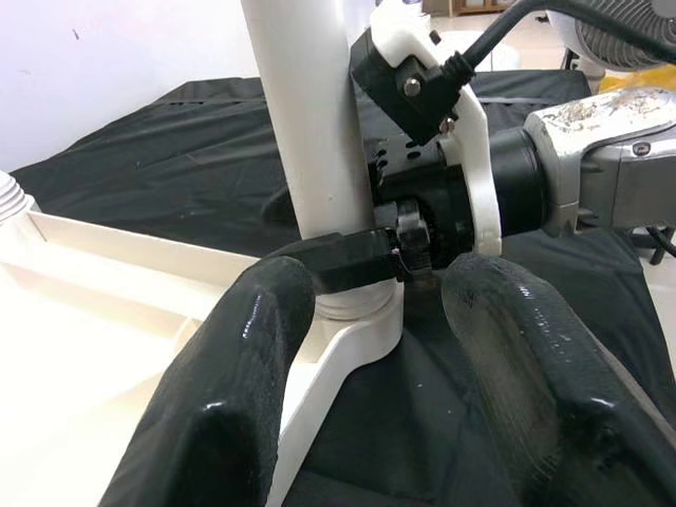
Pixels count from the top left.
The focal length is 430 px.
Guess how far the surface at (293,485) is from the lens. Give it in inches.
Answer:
8.0
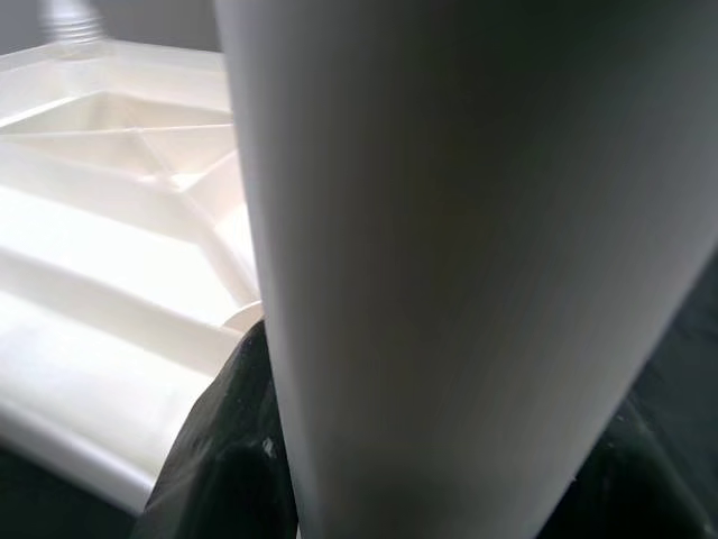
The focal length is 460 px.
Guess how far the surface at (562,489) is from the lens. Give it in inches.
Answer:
2.4
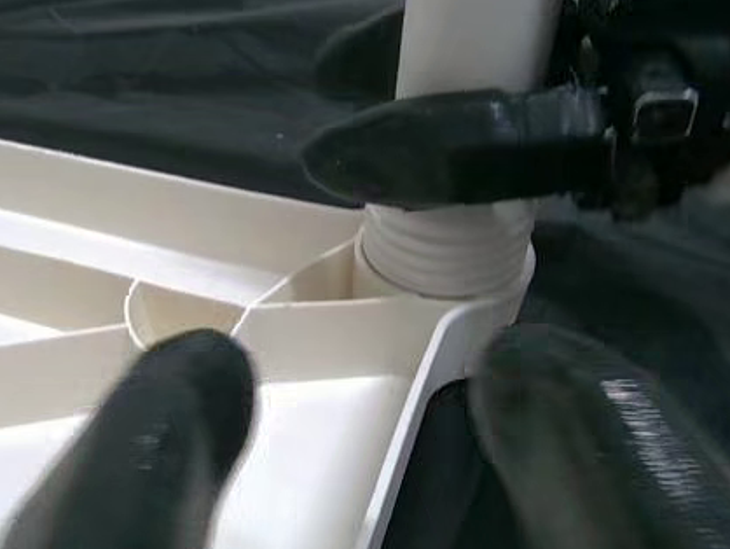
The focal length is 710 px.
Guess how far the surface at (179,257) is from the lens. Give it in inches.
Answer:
9.9
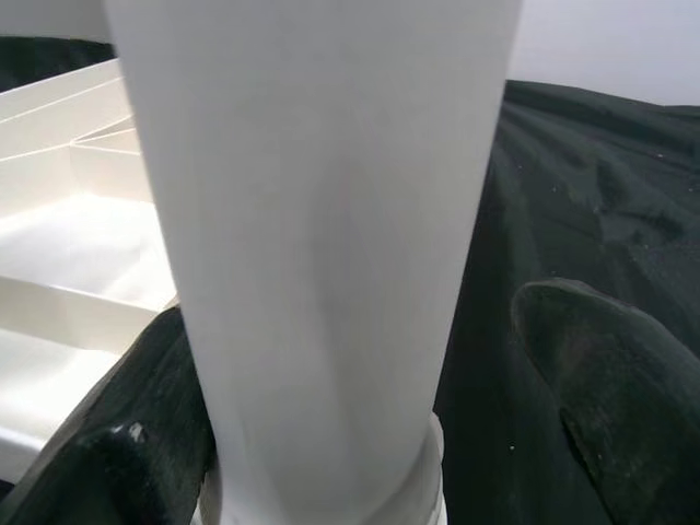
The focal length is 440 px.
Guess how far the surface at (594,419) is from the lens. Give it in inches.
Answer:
2.7
